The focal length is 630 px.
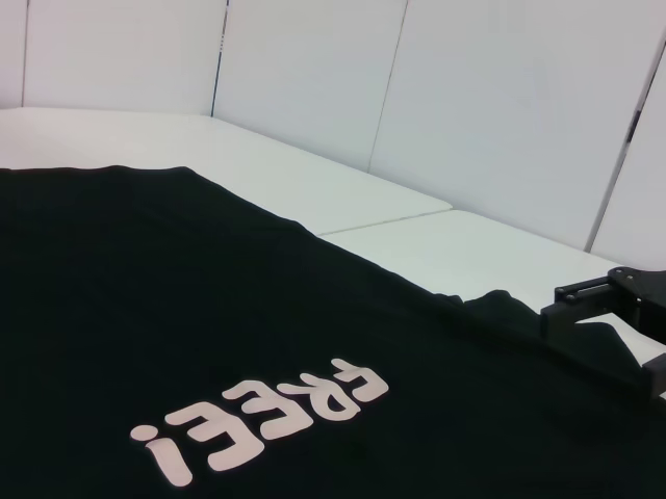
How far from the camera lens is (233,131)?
1.131 m

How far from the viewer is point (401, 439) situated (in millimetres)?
365

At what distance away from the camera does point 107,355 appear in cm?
38.5

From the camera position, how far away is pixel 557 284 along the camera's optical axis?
0.713 meters

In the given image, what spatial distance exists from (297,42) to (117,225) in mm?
624

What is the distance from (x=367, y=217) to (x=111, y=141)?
371mm

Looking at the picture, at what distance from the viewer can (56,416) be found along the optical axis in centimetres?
32.4

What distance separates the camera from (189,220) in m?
0.636

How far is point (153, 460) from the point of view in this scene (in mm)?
306

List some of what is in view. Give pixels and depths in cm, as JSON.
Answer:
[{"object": "table", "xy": [437, 251], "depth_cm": 73.5}, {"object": "shirt", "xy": [157, 292], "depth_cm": 47.6}]

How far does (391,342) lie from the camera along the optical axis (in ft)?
1.563

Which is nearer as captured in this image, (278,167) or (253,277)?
(253,277)

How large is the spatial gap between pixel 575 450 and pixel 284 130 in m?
0.854

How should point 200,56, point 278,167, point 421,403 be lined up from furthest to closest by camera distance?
point 200,56 → point 278,167 → point 421,403

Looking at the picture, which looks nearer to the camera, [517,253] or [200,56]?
[517,253]

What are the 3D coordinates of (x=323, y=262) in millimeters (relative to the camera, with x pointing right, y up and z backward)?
(-2, -9, -603)

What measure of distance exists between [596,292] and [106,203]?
1.485ft

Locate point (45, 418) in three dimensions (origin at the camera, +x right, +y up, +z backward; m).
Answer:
(-0.140, -0.083, -0.320)
